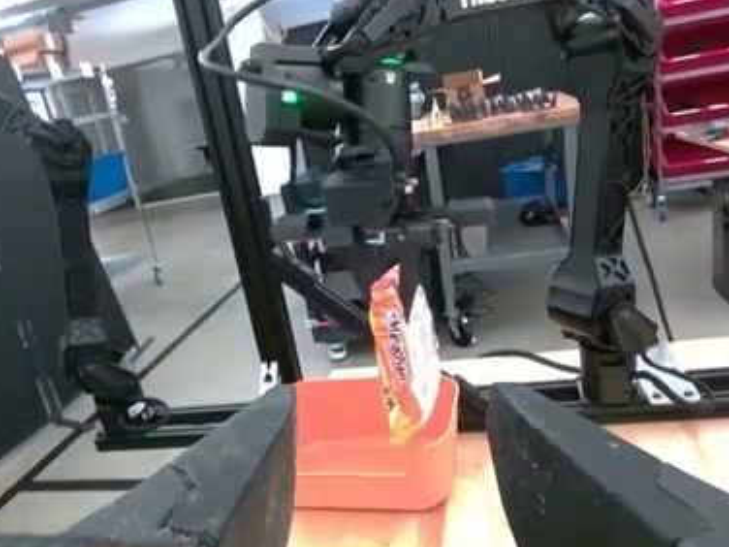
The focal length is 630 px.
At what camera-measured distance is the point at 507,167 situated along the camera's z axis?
3680 mm

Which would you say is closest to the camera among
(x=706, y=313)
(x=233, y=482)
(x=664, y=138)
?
(x=233, y=482)

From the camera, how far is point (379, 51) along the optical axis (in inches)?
18.94

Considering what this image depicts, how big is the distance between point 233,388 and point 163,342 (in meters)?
0.895

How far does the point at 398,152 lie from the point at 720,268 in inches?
114.59

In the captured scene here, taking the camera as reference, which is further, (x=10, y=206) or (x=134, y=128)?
(x=134, y=128)

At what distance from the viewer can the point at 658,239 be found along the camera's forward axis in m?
3.708

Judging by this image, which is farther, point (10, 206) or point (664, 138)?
point (664, 138)

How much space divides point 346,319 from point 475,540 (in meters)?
0.259

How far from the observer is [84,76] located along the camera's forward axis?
14.493 ft

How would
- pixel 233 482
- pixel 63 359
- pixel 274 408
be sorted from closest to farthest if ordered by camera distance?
pixel 233 482
pixel 274 408
pixel 63 359

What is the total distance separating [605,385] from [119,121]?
15.001 ft

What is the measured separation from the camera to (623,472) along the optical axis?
0.237ft

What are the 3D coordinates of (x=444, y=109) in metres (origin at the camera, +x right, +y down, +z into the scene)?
(0.374, -0.772, 3.029)

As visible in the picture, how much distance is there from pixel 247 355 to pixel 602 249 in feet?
8.662

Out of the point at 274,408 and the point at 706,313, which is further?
the point at 706,313

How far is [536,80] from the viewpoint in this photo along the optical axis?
359.4 centimetres

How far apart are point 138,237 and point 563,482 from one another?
17.365 feet

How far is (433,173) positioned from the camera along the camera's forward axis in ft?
8.978

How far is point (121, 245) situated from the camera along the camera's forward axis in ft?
16.216

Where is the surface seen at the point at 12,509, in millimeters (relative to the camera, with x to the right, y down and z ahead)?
(-1310, 876, 2219)

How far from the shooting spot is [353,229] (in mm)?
493

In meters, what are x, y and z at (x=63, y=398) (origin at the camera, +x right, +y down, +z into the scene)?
(-1.493, 0.618, 2.995)
